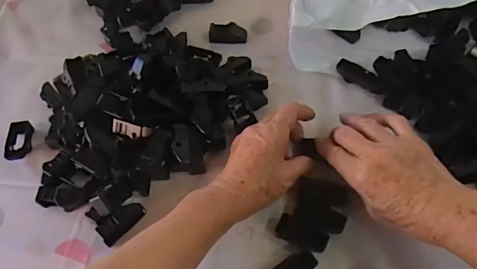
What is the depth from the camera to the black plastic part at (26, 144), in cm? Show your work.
Edges: (22, 120), (17, 159)
Real span parallel to the image plane ≈ 4.5 cm
Apparent span = √((22 − 17)² + (159 − 120)²) = 39 px
Focal length ≈ 420 px
Distance = focal length × real span / apparent span = 420 × 4.5 / 39 = 48.5 cm
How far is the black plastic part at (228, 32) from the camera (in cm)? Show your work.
Edges: (208, 32), (247, 32)
Real span parallel to the image plane ≈ 5.2 cm
Apparent span = 247 − 208 = 39 px
Distance = focal length × real span / apparent span = 420 × 5.2 / 39 = 56.0 cm
